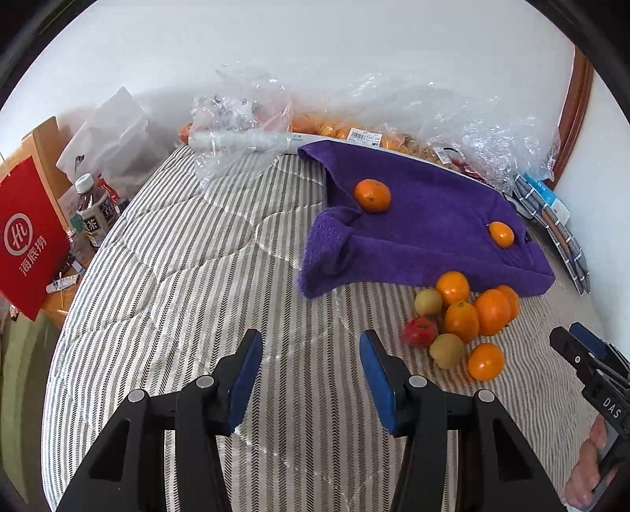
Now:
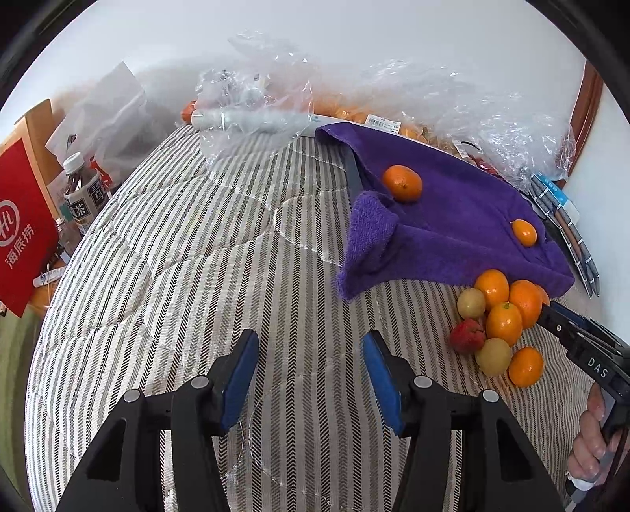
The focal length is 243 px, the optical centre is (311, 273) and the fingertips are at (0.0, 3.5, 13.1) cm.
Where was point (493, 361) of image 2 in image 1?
[445, 354]
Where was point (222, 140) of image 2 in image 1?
[213, 165]
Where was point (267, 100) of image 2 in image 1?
[253, 124]
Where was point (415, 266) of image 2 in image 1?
[372, 271]
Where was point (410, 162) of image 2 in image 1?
[384, 175]
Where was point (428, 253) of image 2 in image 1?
[384, 259]
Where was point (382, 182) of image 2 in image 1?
[351, 196]
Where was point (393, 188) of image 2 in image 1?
[361, 201]
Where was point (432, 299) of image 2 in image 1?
[390, 299]
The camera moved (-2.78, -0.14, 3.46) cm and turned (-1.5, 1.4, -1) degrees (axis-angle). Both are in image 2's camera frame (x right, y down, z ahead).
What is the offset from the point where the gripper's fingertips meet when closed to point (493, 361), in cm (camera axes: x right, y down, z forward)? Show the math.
In image 1: (445, 354)
Lens distortion: too large to triangulate
Depth by eye ≈ 11.6 cm
Right of the camera ≈ 11.8 cm
Down from the camera ≈ 5.7 cm
Offset = (right, down, depth) - fingertips = (11.8, 5.7, 11.6) - (0.0, 3.5, 13.1) = (11.8, 2.2, -1.5) cm
Between the fingers? no
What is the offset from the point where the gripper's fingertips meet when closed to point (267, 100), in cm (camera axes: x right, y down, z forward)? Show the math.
In image 1: (253, 124)
Lens distortion: too large to triangulate
Depth by eye ≈ 22.3 cm
Right of the camera ≈ -5.0 cm
Down from the camera ≈ -19.8 cm
Offset = (right, down, depth) - fingertips = (-5.0, -19.8, 22.3) - (0.0, 3.5, 13.1) = (-5.0, -23.3, 9.2) cm
Between the fingers? no
